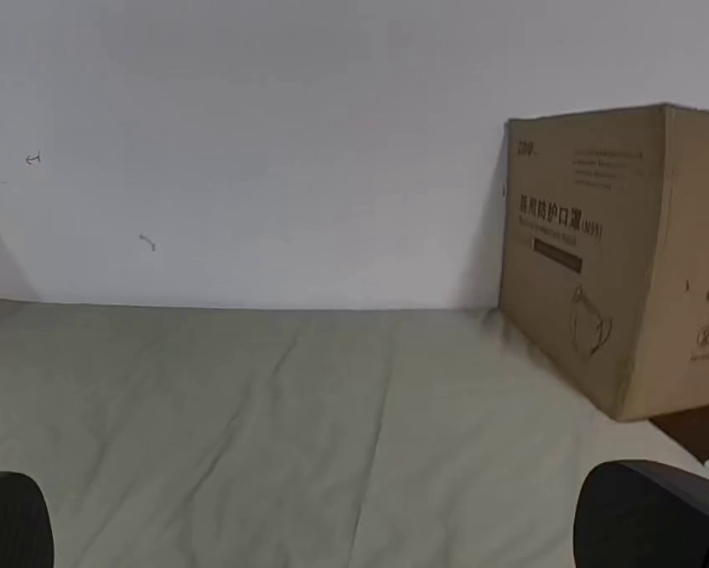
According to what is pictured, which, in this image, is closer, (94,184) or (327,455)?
(327,455)

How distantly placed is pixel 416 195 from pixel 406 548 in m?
0.853

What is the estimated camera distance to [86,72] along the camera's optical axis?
3.261 feet

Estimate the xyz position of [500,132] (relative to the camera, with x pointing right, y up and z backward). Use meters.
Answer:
(0.368, 0.368, -1.112)

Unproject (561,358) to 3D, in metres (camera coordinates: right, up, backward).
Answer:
(0.406, -0.151, -0.880)

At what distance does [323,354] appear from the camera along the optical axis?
3.023ft

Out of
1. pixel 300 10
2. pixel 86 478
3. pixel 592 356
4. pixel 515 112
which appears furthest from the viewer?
pixel 515 112

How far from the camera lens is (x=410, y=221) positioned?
3.809 ft

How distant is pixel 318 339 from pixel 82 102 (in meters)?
0.835

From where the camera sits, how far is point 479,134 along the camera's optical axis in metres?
1.111

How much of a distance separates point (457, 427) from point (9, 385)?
29.65 inches

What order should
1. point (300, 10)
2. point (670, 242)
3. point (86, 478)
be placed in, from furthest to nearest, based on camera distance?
point (300, 10)
point (670, 242)
point (86, 478)

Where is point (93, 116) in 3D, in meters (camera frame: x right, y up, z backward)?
(-0.656, 0.413, -1.028)

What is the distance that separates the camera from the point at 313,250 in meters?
1.161

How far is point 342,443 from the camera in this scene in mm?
638

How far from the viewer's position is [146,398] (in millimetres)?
711

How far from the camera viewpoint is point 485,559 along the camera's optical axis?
0.436 metres

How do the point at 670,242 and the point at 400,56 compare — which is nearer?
the point at 670,242

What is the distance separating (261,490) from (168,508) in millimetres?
112

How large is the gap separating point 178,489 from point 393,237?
2.640ft

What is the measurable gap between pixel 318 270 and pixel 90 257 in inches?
23.83

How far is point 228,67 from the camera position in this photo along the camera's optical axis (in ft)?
3.361

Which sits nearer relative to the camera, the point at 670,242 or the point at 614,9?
the point at 670,242
